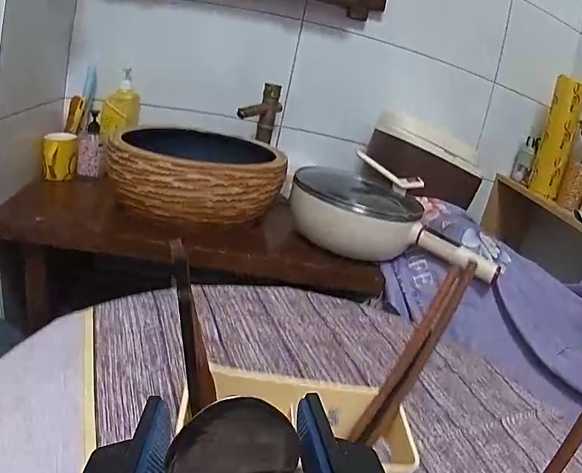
1. What's the distance from my viewpoint to point [219, 16], in mm? No need to be exact.
1086 millimetres
2. When you look at this picture and think about how far things are from the camera, which would you say is nearer, point [89, 72] or point [442, 92]?
point [89, 72]
3. Can you tell if point [299, 80] is more than 2900 millimetres away from the camera? Yes or no?
no
4. Distance of point [246, 79] from the lens, in mm? No need to be exact.
1160 millimetres
